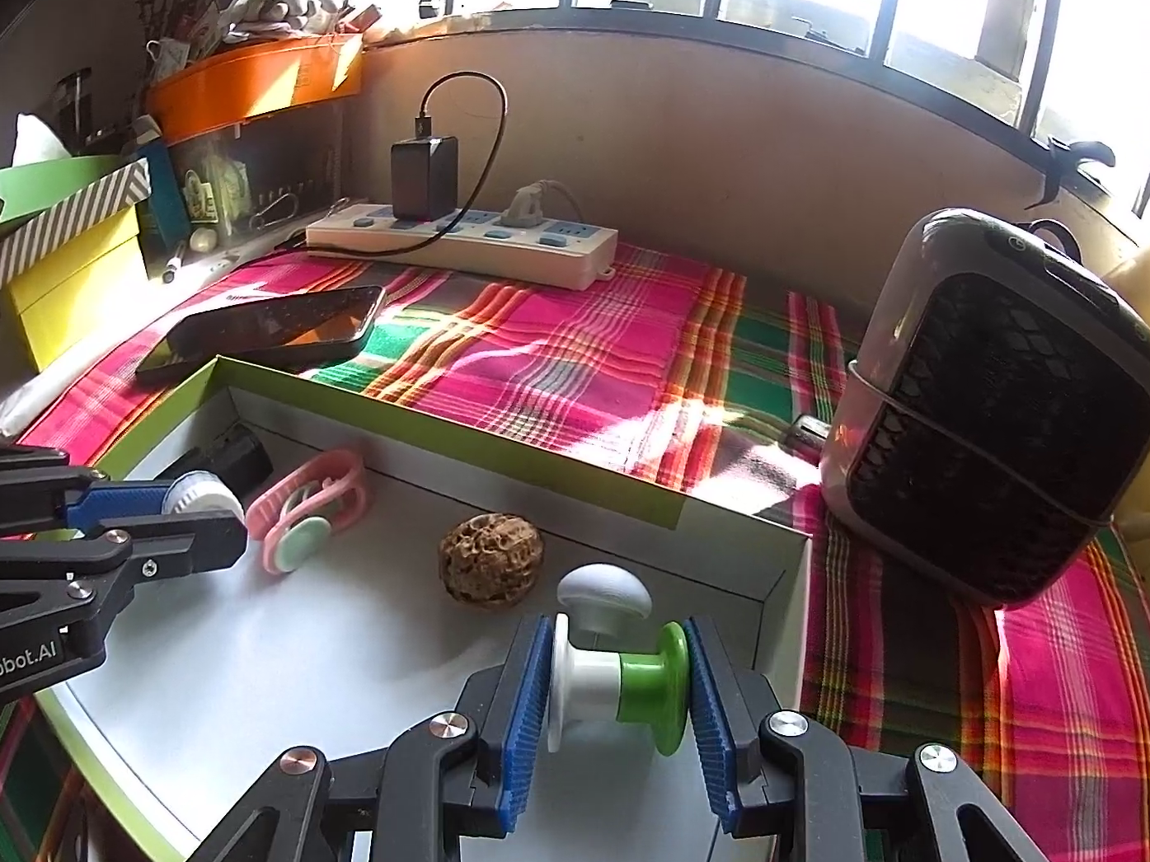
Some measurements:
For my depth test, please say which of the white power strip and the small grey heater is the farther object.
the white power strip

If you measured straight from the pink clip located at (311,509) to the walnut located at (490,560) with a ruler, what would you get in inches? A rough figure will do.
3 inches

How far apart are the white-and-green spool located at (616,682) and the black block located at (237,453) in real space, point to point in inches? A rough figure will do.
6 inches

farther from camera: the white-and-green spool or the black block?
the black block

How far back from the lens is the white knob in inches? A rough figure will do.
5 inches

